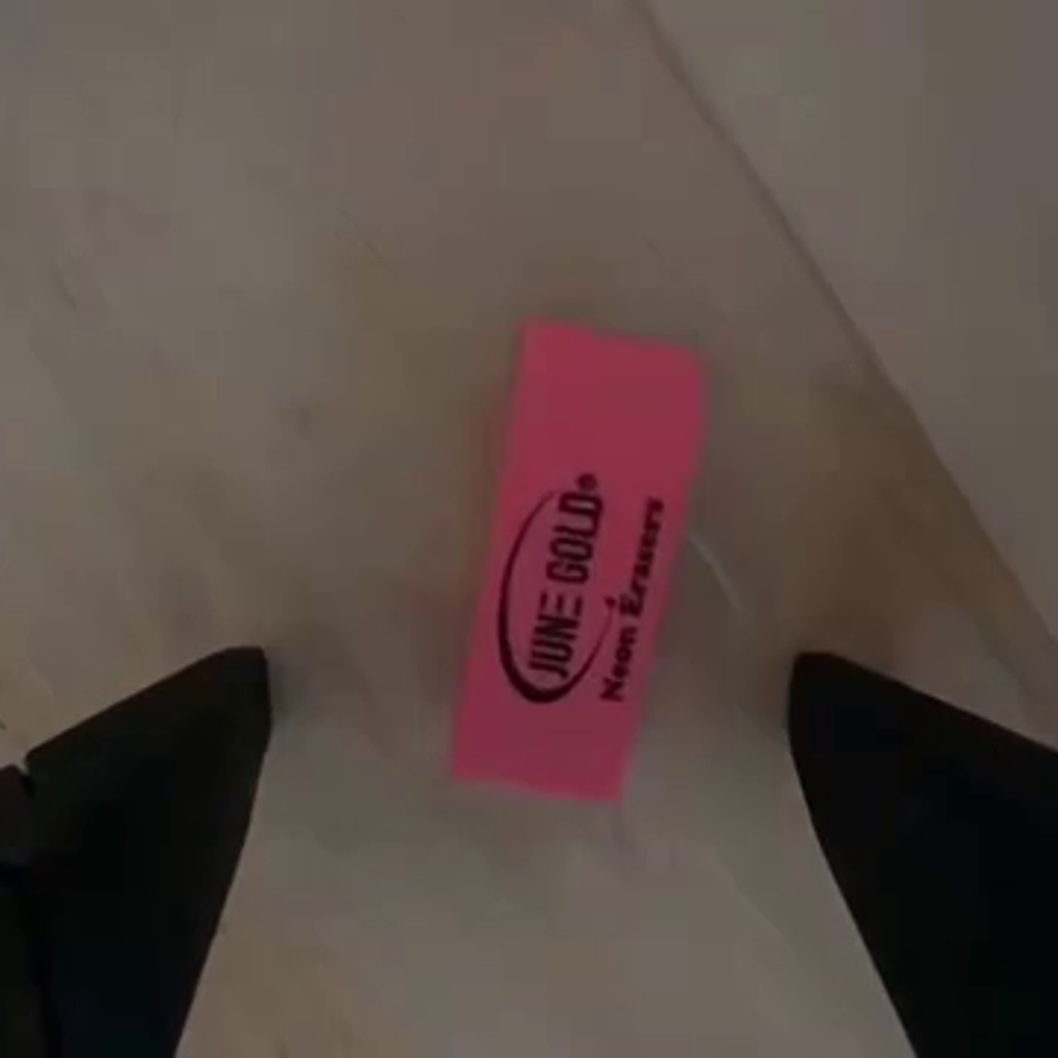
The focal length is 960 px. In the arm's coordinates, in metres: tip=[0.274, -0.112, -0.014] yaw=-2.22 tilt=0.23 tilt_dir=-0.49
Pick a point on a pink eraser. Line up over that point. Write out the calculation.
Pink eraser: pixel (606, 401)
Where the gripper would land: (546, 703)
Gap right in the picture ≈ 0.006 m
Gap up in the picture ≈ 0.035 m
Picture right, in the arm's axes = (cos(yaw), sin(yaw)) = (cos(-2.22), sin(-2.22)) = (-0.605, -0.797)
Picture up, in the arm's axes = (-sin(yaw), cos(yaw)) = (0.797, -0.605)
Move = gap right × picture right + gap up × picture up = 0.006 × (-0.605, -0.797) + 0.035 × (0.797, -0.605) = (0.024, -0.026) m
New position = tip + move = (0.274, -0.112) + (0.024, -0.026) = (0.298, -0.138) m
Length of the move = √(0.024² + (-0.026)²) = 0.035 m
Lined up before the move (within 0.02 m)? 0.035 ≥ 0.02, so no
